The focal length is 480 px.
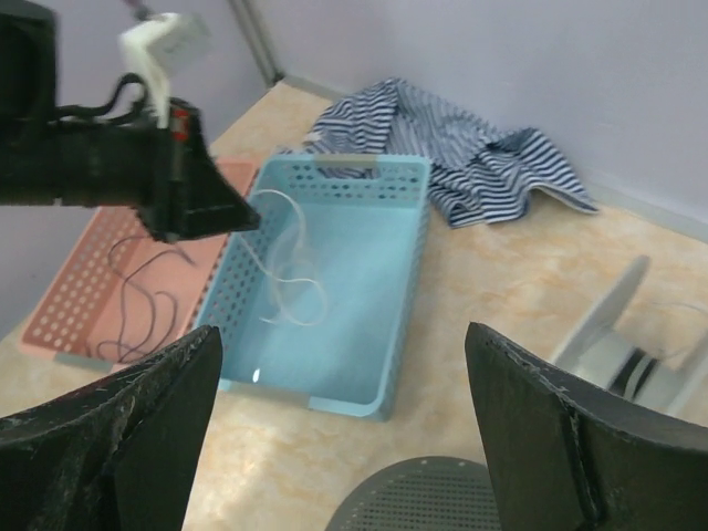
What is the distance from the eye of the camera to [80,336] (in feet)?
1.99

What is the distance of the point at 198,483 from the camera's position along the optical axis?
488 mm

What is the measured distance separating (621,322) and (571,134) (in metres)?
0.23

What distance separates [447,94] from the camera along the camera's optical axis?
64.7 centimetres

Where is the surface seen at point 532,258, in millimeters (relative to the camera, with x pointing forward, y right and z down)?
(536, 201, -8)

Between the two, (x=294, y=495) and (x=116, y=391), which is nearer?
(x=116, y=391)

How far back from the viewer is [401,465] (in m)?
0.39

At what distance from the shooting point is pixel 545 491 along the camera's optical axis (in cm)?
9.0

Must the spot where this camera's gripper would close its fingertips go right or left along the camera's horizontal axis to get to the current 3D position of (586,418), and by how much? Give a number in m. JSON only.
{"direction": "right", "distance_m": 0.041}

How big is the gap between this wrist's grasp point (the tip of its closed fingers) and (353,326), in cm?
39.3

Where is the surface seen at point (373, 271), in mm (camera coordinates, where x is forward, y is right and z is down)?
(572, 23, 7)

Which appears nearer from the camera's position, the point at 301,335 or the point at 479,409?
the point at 479,409

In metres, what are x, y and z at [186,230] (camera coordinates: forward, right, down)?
(0.371, -0.130, -0.027)

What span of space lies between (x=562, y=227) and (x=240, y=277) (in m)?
0.38

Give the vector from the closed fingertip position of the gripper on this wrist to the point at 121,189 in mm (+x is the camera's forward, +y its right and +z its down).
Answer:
(176, -155, -73)

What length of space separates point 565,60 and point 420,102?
0.21m

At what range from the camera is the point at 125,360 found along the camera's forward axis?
1.921 ft

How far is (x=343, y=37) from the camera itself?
0.69 m

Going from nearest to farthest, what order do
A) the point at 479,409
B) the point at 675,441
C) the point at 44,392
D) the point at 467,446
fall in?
1. the point at 675,441
2. the point at 479,409
3. the point at 467,446
4. the point at 44,392

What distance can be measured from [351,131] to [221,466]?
0.45 metres

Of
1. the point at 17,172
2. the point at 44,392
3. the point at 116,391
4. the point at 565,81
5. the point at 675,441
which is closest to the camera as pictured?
the point at 675,441

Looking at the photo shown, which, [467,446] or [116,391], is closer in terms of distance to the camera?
[116,391]

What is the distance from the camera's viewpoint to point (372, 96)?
67.2cm

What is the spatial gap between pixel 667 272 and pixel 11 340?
32.20 inches

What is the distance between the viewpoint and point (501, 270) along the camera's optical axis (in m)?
0.54

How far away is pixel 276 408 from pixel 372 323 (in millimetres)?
139

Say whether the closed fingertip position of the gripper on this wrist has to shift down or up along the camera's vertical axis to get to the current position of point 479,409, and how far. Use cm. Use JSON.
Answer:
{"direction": "down", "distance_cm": 2.0}
